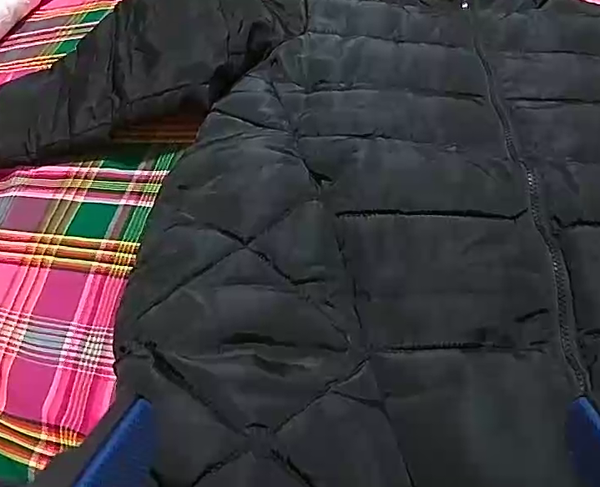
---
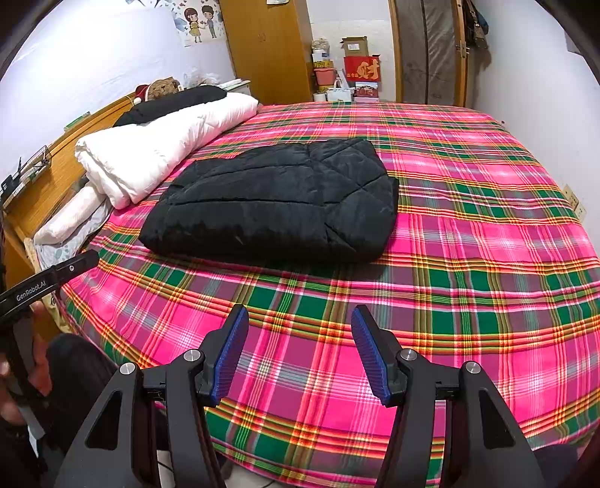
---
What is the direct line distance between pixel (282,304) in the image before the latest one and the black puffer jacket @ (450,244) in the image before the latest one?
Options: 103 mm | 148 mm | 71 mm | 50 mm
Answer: 103 mm
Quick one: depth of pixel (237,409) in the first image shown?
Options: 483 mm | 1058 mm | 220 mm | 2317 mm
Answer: 220 mm
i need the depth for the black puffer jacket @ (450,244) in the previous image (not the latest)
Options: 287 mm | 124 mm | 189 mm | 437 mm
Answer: 287 mm
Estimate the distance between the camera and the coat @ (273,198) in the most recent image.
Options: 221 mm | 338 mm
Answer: 338 mm
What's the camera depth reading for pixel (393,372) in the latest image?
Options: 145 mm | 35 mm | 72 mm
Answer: 72 mm
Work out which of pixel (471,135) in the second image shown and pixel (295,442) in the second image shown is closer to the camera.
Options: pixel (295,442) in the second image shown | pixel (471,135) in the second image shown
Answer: pixel (295,442) in the second image shown
